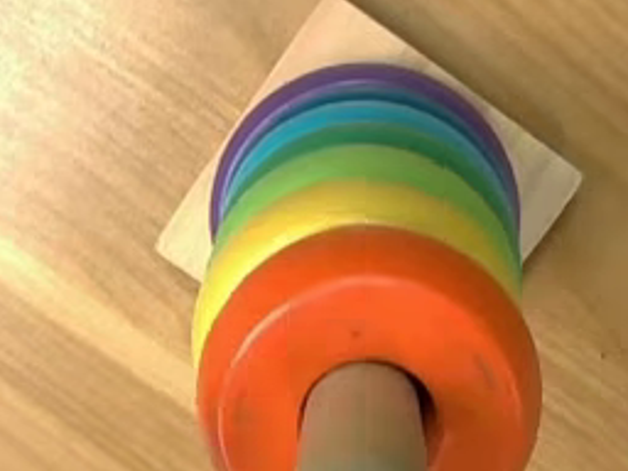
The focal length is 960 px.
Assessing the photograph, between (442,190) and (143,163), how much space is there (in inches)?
5.55

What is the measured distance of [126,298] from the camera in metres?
0.283

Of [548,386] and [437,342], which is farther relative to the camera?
[548,386]

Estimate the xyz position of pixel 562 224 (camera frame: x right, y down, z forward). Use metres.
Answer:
(0.071, -0.003, 0.269)

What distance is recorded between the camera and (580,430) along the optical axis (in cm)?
28.3

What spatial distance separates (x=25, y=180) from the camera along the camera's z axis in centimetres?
27.7

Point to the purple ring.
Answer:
(361, 77)

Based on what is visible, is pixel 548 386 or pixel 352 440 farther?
pixel 548 386

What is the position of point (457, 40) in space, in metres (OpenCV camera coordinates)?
(0.040, -0.054, 0.260)

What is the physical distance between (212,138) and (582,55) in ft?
0.347

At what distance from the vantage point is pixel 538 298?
0.275 meters

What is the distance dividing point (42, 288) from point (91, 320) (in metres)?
0.017

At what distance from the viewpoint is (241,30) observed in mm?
264

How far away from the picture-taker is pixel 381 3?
25.9 centimetres

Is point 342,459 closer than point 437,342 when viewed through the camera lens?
Yes

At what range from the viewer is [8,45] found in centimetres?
26.9

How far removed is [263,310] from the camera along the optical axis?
0.121 meters

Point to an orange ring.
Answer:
(256, 386)

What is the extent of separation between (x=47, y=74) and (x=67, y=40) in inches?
0.45
